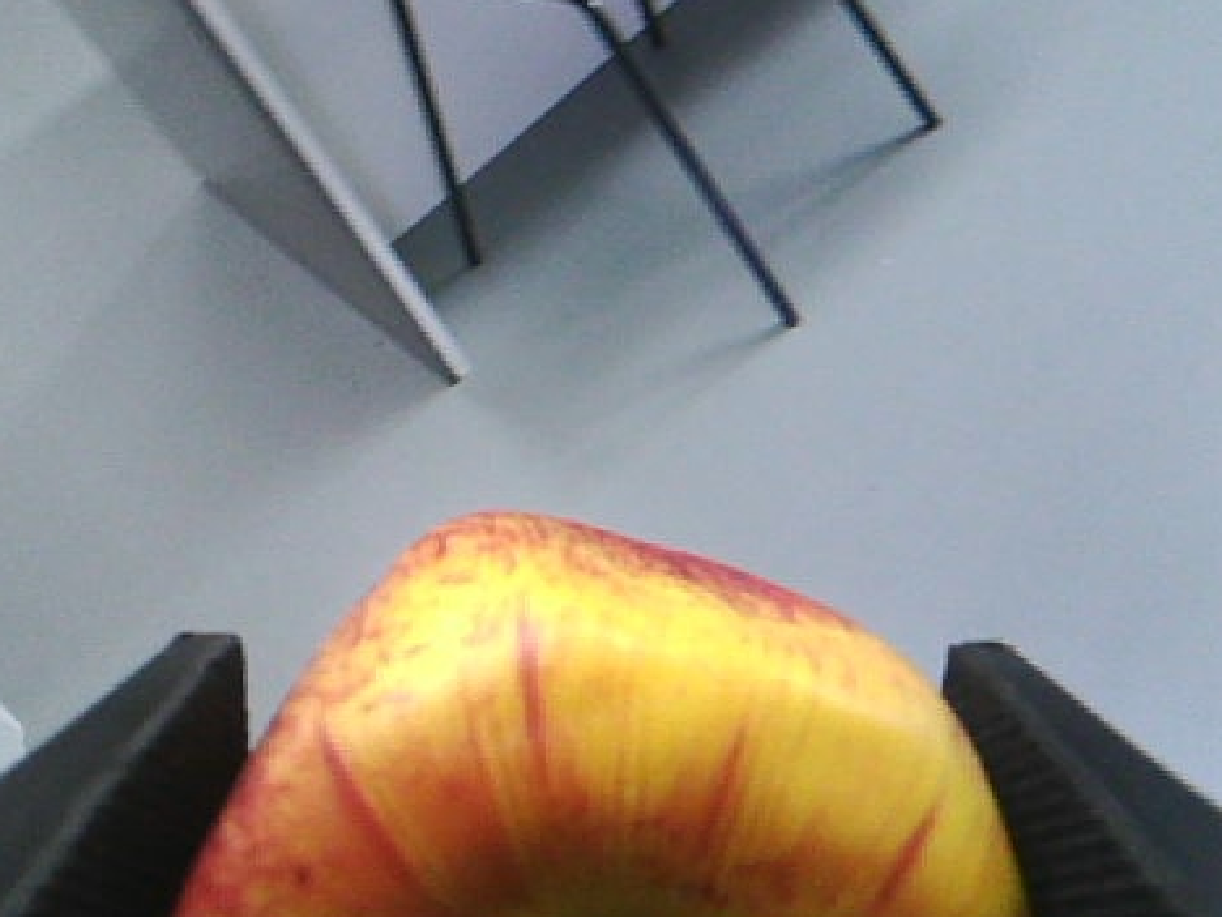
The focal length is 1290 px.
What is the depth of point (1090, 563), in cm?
121.4
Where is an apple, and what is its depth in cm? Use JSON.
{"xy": [594, 803], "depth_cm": 9.2}
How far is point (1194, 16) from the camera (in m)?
1.61
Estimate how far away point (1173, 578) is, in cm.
117.7
